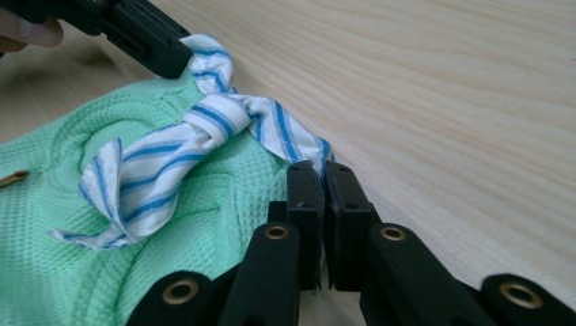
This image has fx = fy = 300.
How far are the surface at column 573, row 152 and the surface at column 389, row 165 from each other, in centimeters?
6.7 centimeters.
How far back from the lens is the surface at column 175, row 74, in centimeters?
16.0 centimeters.
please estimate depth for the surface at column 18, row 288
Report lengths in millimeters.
96 millimeters.
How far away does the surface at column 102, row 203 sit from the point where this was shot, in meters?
0.089 meters.
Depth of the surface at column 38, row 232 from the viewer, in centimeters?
10.5 centimeters.
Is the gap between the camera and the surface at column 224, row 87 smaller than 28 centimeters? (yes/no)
Yes.
